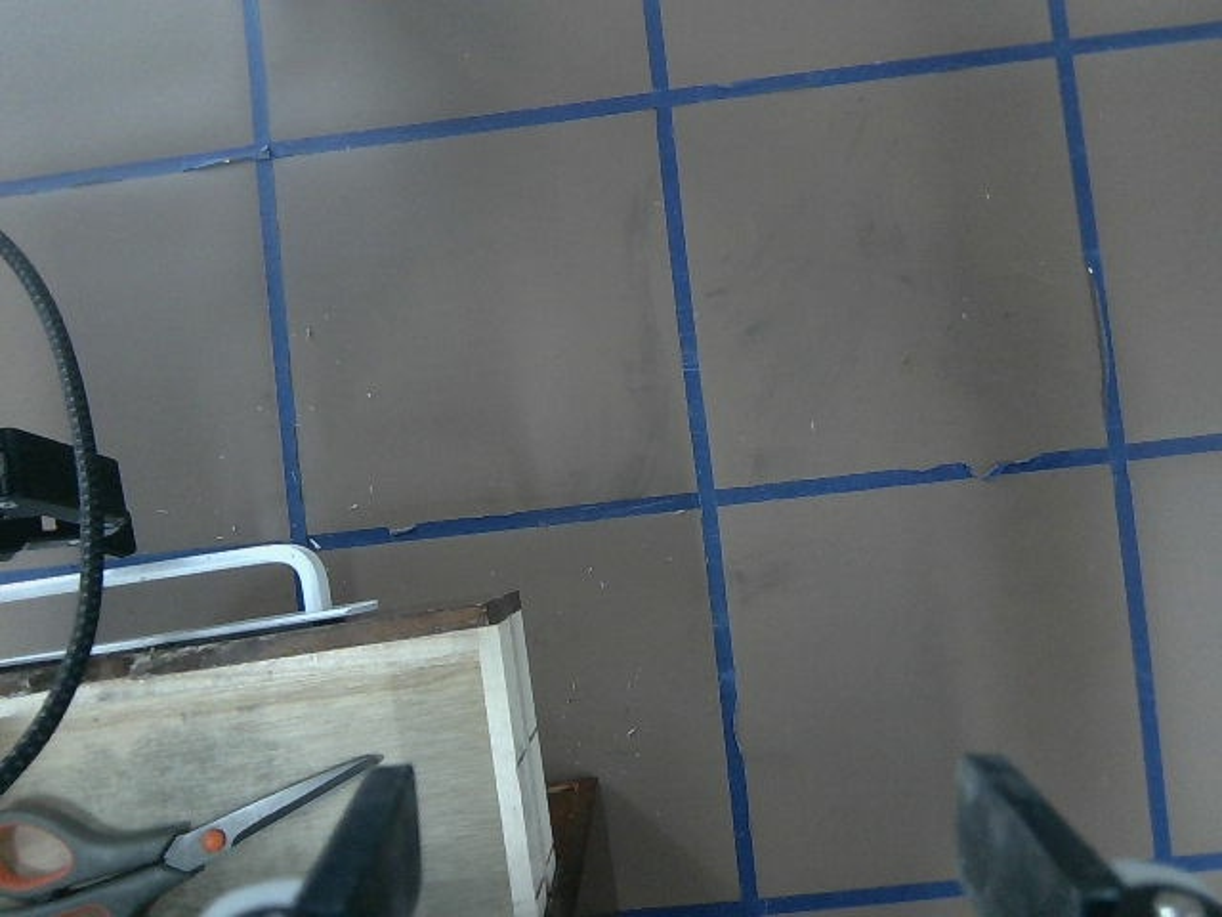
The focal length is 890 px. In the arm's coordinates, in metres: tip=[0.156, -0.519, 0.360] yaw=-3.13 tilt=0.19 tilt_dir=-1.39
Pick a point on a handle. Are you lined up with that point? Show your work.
Handle: at (52, 851)
Spot straight below the gripper: (663, 611)
Error right in the image ≈ -0.281 m
Error up in the image ≈ -0.093 m
Image right, in the arm's axes = (cos(yaw), sin(yaw)) = (cos(-3.13), sin(-3.13)) = (-1.000, -0.012)
Image up, in the arm's axes = (-sin(yaw), cos(yaw)) = (0.012, -1.000)
Move = error right × image right + error up × image up = -0.281 × (-1.000, -0.012) + (-0.093) × (0.012, -1.000) = (0.280, 0.096) m
Goal = tip + move = (0.156, -0.519) + (0.280, 0.096) = (0.436, -0.423) m
Distance to move = √(0.280² + 0.096²) = 0.296 m
Lined up (within 0.02 m)? 0.296 ≥ 0.02, so no
